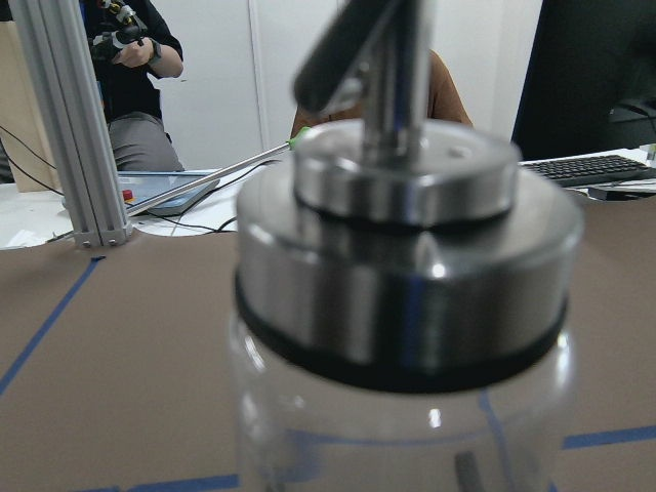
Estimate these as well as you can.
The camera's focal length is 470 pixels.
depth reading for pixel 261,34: 90.0 inches.
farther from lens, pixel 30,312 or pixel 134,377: Pixel 30,312.
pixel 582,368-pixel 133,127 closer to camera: Pixel 582,368.
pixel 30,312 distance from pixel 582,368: 21.0 inches.
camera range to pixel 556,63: 27.8 inches.
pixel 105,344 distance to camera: 17.3 inches.
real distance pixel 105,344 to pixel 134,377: 2.6 inches.
